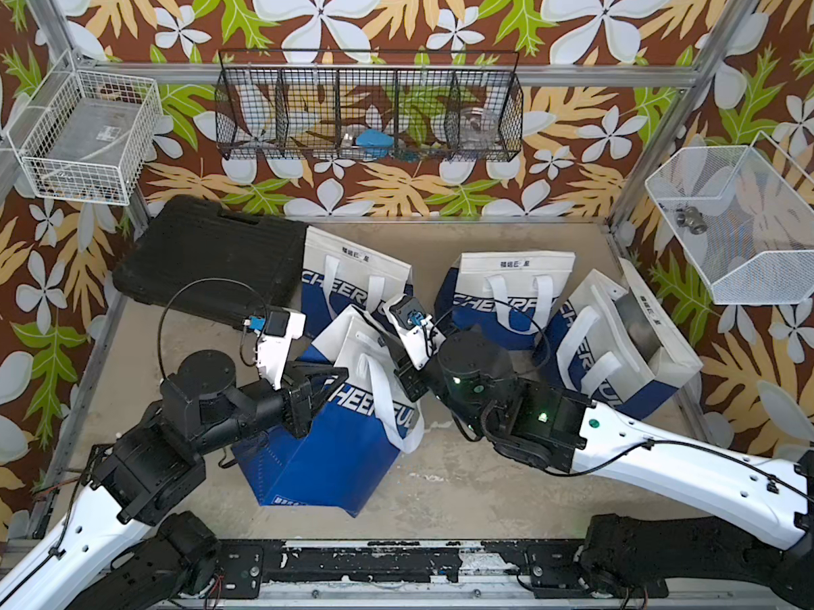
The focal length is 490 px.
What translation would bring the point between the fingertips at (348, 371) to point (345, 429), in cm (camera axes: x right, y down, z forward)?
-0.4, 8.2, 1.8
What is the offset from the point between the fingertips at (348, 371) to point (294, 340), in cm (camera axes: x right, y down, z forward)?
-6.2, -4.8, -6.0
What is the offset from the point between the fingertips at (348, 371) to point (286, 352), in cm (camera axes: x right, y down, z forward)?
-7.1, -3.5, -6.7
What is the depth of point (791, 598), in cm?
45.2
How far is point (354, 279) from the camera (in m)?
0.848
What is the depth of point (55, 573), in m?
0.437
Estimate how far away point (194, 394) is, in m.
0.472
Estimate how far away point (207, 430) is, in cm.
50.8
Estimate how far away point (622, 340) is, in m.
0.724
